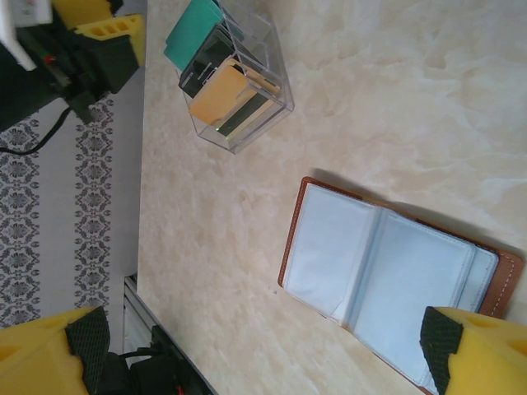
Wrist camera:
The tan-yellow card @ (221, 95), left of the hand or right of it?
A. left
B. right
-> A. left
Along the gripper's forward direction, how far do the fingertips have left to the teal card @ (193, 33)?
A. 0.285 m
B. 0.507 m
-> A. 0.285 m
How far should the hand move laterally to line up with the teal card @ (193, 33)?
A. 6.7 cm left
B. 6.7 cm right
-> A. 6.7 cm left
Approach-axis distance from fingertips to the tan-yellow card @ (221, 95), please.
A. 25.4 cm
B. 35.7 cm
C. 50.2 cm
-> A. 25.4 cm
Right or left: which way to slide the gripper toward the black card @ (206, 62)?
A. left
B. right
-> A. left
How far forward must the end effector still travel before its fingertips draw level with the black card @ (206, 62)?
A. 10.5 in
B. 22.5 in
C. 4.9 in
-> A. 10.5 in
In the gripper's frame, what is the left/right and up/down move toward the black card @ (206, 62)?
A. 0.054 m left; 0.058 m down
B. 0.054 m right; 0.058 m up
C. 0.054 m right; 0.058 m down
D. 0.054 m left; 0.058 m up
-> D. 0.054 m left; 0.058 m up
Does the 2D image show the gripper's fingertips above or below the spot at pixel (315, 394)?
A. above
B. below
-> A. above
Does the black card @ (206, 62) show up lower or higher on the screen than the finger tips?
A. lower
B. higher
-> B. higher
